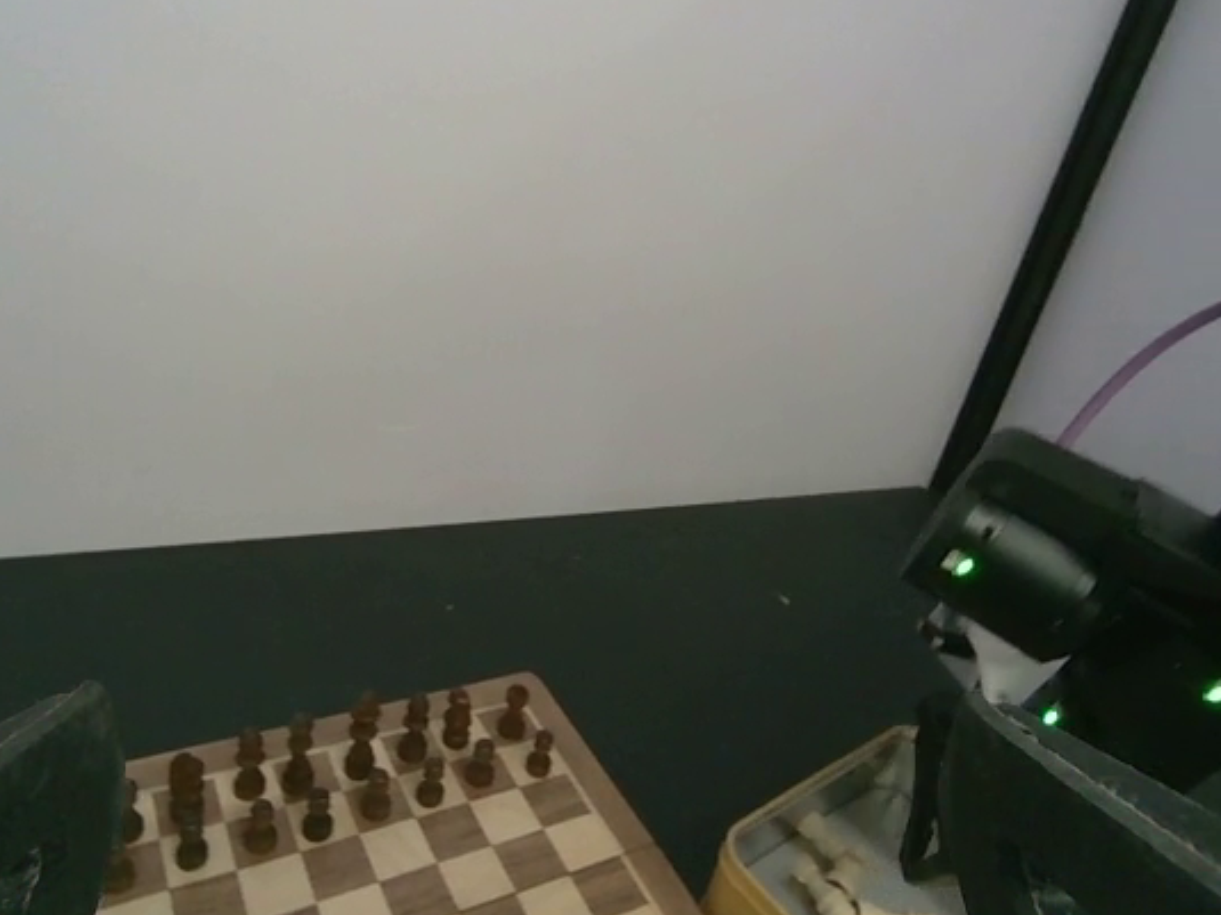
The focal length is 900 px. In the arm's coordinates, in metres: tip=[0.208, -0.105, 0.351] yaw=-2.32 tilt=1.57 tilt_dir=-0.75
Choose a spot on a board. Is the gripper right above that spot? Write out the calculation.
Board: pixel (459, 891)
Spot straight below the gripper: below the image
Gap right in the image ~ 0.016 m
Gap up in the image ~ 0.224 m
Image right, in the arm's axes = (cos(yaw), sin(yaw)) = (cos(-2.32), sin(-2.32)) = (-0.681, -0.732)
Image up, in the arm's axes = (-sin(yaw), cos(yaw)) = (0.732, -0.681)
Move = gap right * image right + gap up * image up = 0.016 * (-0.681, -0.732) + 0.224 * (0.732, -0.681) = (0.153, -0.164) m
New position = tip + move = (0.208, -0.105) + (0.153, -0.164) = (0.361, -0.269) m
Length of the move = sqrt(0.153**2 + (-0.164)**2) = 0.224 m
Lined up (within 0.02 m)? 0.224 >= 0.02, so no
